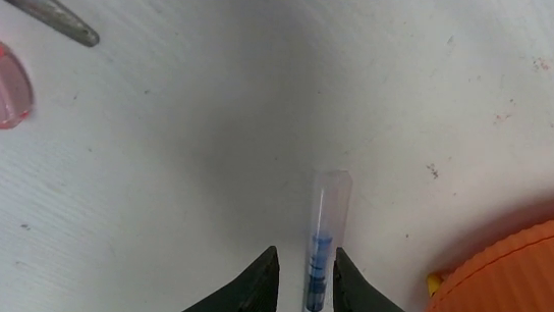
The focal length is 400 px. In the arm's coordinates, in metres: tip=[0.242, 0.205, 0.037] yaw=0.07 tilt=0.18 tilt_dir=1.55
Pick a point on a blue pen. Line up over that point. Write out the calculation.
Blue pen: at (332, 190)
Where the gripper would land: (306, 208)
Offset right in the picture ~ 0.011 m
Offset up in the picture ~ 0.009 m
Picture right, in the arm's axes = (cos(yaw), sin(yaw)) = (cos(0.07), sin(0.07)) = (0.998, 0.070)
Picture up, in the arm's axes = (-sin(yaw), cos(yaw)) = (-0.070, 0.998)
Move = offset right * picture right + offset up * picture up = 0.011 * (0.998, 0.070) + 0.009 * (-0.070, 0.998) = (0.010, 0.010) m
Target = tip + move = (0.242, 0.205) + (0.010, 0.010) = (0.252, 0.215) m
Length of the move = sqrt(0.010**2 + 0.010**2) = 0.014 m
Lined up before the move (within 0.02 m)? 0.014 < 0.02, so yes
